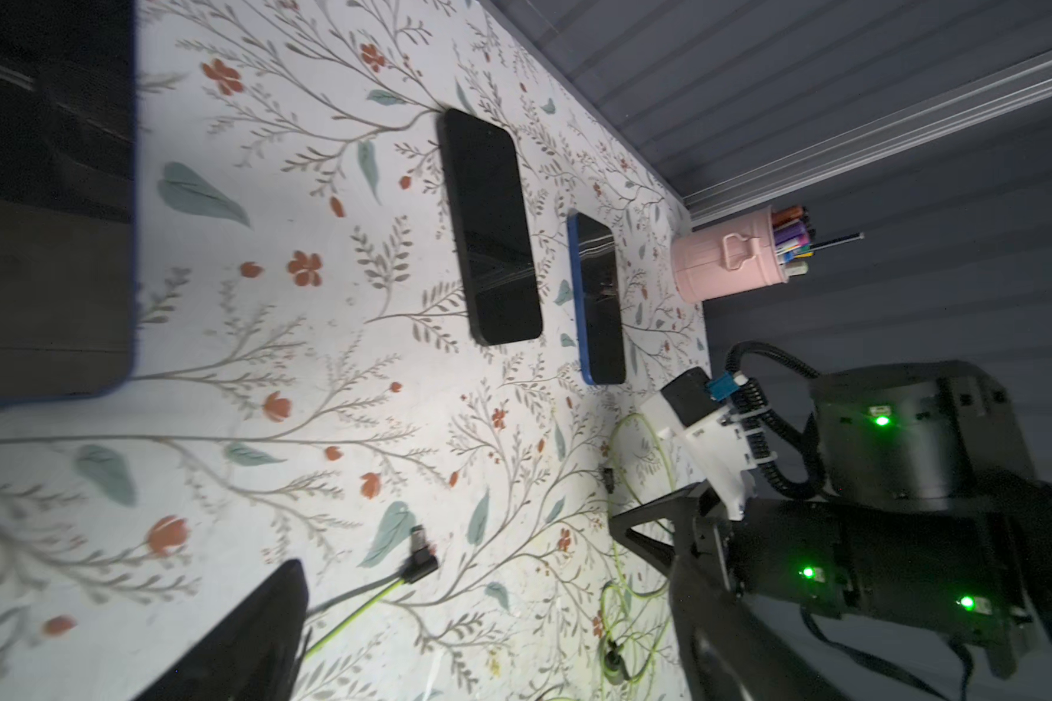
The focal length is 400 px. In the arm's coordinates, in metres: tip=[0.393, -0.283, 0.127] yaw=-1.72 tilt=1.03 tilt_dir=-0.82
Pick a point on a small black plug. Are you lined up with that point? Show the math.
Small black plug: pixel (420, 564)
Where the gripper would land, going straight down: (300, 531)
Offset right in the picture ≈ 0.061 m
Offset up in the picture ≈ -0.020 m
Picture right, in the arm's axes = (cos(yaw), sin(yaw)) = (cos(-1.72), sin(-1.72)) = (-0.149, -0.989)
Picture up, in the arm's axes = (-sin(yaw), cos(yaw)) = (0.989, -0.149)
Move = offset right · picture right + offset up · picture up = 0.061 · (-0.149, -0.989) + (-0.020) · (0.989, -0.149) = (-0.029, -0.057) m
New position = tip + move = (0.393, -0.283) + (-0.029, -0.057) = (0.364, -0.340) m
Length of the move = √((-0.029)² + (-0.057)²) = 0.064 m
Lined up (within 0.02 m)? 0.064 ≥ 0.02, so no
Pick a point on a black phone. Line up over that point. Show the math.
Black phone: pixel (479, 151)
Where the gripper would land, going straight down: (300, 531)
Offset right in the picture ≈ 0.088 m
Offset up in the picture ≈ 0.221 m
Picture right, in the arm's axes = (cos(yaw), sin(yaw)) = (cos(-1.72), sin(-1.72)) = (-0.149, -0.989)
Picture up, in the arm's axes = (-sin(yaw), cos(yaw)) = (0.989, -0.149)
Move = offset right · picture right + offset up · picture up = 0.088 · (-0.149, -0.989) + 0.221 · (0.989, -0.149) = (0.205, -0.120) m
New position = tip + move = (0.393, -0.283) + (0.205, -0.120) = (0.598, -0.403) m
Length of the move = √(0.205² + (-0.120)²) = 0.238 m
Lined up already (within 0.02 m)? 0.238 ≥ 0.02, so no
